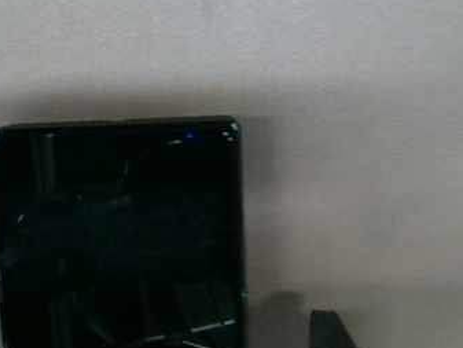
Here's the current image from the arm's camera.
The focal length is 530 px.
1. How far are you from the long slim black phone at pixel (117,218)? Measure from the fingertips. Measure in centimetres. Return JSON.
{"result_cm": 4.9}
